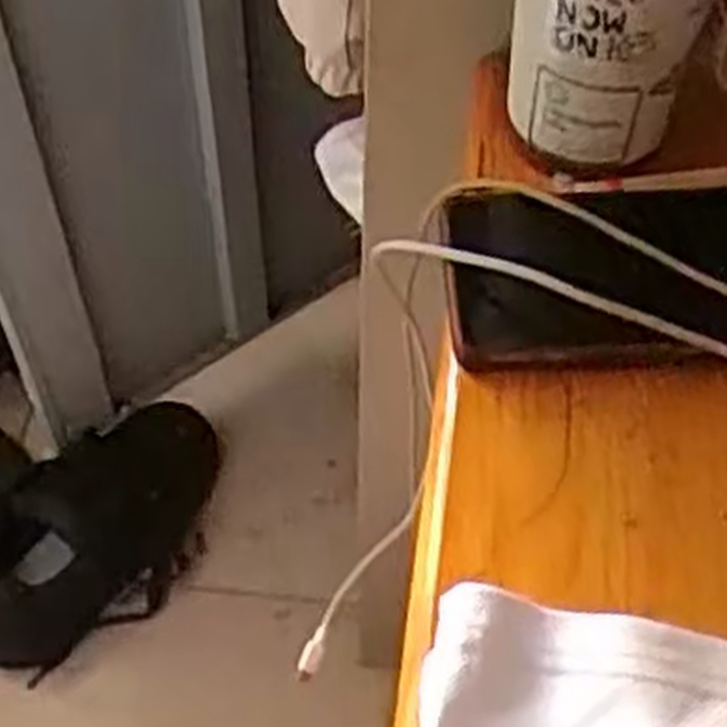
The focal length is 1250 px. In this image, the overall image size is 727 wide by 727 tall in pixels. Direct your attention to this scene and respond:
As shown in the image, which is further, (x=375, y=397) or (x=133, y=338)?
(x=375, y=397)

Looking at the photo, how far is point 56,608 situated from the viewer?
1.223 metres

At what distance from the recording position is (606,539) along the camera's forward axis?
16.47 inches

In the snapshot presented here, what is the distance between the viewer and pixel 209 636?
1.238 meters

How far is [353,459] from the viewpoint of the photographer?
4.446ft

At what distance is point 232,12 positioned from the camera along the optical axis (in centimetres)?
96.5

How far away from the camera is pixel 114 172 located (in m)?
0.989

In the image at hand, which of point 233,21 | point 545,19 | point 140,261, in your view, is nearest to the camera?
point 545,19

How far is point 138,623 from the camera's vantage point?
4.044 ft

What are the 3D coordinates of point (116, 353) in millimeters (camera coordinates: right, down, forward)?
(-234, -9, 1219)

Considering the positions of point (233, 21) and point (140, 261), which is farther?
point (140, 261)

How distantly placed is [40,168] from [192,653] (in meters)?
0.500

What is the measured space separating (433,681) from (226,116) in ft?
2.692

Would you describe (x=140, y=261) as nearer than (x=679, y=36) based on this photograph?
No

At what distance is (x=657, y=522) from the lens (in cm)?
41.9

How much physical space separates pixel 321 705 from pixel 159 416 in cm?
33.2

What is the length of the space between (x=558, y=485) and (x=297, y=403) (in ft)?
3.353

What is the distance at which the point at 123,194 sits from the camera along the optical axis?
101.5 cm

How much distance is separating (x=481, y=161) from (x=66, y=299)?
2.170 ft

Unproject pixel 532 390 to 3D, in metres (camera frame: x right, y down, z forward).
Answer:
(0.061, 0.010, 0.449)

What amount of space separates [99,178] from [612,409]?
645 mm

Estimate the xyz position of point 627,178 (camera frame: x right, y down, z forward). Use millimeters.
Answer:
(110, -77, 514)

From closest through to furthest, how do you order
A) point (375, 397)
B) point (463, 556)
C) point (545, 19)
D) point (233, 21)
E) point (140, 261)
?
point (463, 556), point (545, 19), point (233, 21), point (140, 261), point (375, 397)
